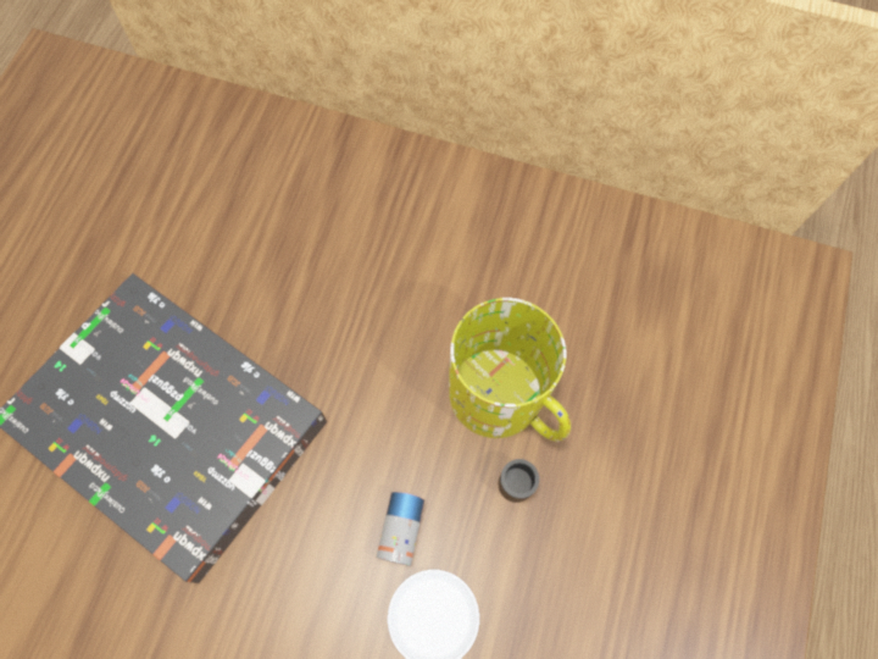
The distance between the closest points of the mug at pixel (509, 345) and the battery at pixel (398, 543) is 3.3 in.
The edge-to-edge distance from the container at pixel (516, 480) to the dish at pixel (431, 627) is 3.4 in.
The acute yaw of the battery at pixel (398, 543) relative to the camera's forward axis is 9°.
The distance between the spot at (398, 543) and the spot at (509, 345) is 8.8 in.
